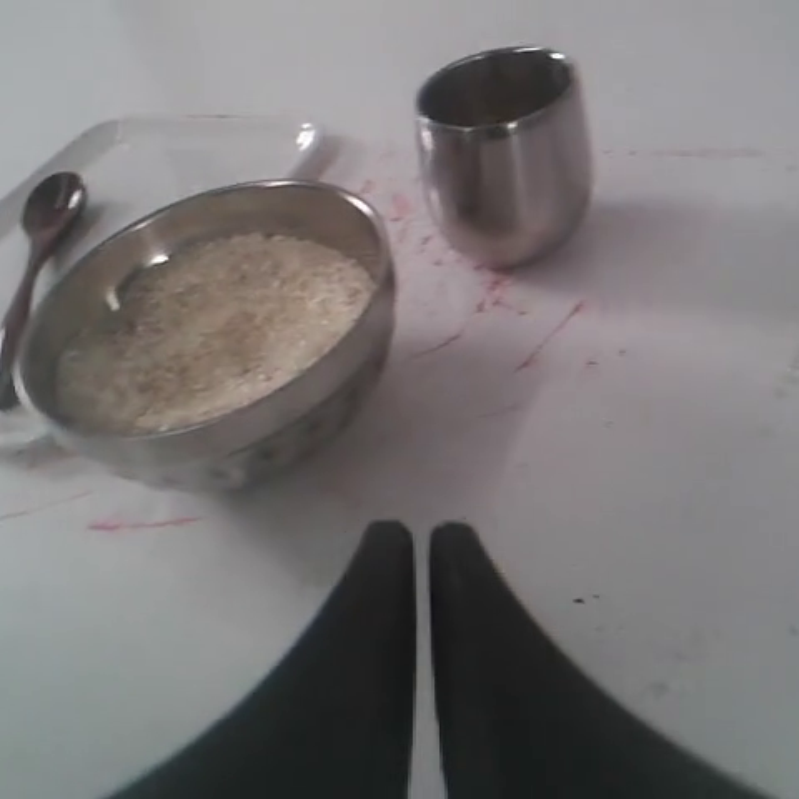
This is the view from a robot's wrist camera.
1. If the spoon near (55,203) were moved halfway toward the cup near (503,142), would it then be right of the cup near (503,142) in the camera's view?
no
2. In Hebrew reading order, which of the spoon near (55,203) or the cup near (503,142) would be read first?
the cup
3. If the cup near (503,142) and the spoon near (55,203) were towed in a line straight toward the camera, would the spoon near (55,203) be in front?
no
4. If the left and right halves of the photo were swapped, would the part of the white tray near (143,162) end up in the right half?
yes
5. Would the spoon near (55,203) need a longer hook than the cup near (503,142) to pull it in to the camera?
yes
